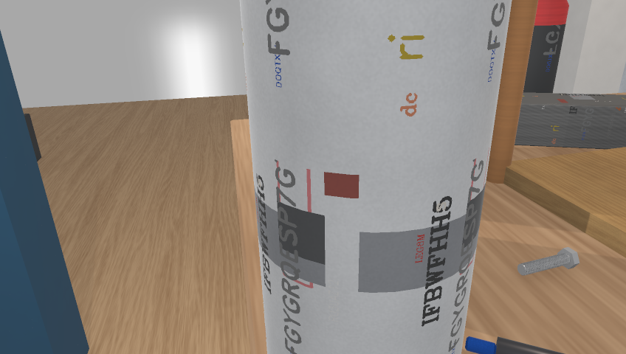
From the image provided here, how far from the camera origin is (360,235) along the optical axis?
0.103 metres

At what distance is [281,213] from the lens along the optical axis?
0.112 meters

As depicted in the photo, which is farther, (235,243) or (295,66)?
(235,243)

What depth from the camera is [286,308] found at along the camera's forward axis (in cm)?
12.4

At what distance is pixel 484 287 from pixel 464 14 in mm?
161

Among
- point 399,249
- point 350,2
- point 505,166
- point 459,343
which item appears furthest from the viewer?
point 505,166

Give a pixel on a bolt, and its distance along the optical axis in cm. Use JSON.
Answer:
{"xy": [551, 262], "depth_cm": 22.0}

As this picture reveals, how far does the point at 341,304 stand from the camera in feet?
0.368

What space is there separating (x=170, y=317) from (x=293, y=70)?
1.541 meters

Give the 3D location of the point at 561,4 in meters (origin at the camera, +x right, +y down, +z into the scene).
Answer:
(0.232, -0.161, 0.415)

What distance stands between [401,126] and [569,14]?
2.278 metres

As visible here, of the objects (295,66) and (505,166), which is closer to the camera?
(295,66)

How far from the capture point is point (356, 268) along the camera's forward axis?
4.21 inches

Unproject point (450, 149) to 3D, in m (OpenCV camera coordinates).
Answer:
(0.030, -0.006, 0.098)

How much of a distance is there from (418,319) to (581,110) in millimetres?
345

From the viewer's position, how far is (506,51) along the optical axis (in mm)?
293

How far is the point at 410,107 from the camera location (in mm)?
92

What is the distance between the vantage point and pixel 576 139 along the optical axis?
389mm
